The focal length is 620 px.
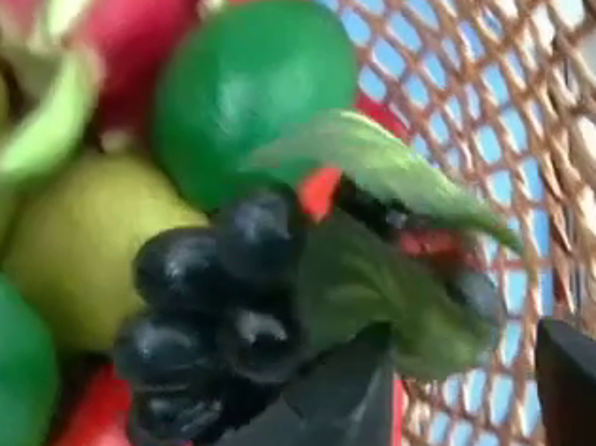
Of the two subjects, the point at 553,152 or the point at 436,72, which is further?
the point at 436,72

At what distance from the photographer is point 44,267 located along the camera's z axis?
21.3 centimetres

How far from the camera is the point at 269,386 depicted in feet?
0.403

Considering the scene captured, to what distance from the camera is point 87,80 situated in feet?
0.644

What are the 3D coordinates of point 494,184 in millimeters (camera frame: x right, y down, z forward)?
(91, -18, 274)

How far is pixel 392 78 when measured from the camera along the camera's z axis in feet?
0.976

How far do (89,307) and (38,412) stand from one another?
0.128 feet

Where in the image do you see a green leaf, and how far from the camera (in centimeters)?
(371, 282), 10.7 centimeters

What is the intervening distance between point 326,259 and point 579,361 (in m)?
0.050

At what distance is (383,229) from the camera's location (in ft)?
0.361

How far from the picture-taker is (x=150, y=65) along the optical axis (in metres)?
0.226

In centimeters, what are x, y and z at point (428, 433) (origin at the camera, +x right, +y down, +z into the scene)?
(6.0, 9.7, 27.4)

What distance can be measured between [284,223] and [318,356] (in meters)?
0.026

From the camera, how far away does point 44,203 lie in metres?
0.216

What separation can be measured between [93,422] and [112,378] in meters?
0.015

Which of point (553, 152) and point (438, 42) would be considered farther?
point (438, 42)

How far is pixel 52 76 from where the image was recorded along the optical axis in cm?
19.1

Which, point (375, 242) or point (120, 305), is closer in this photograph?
point (375, 242)
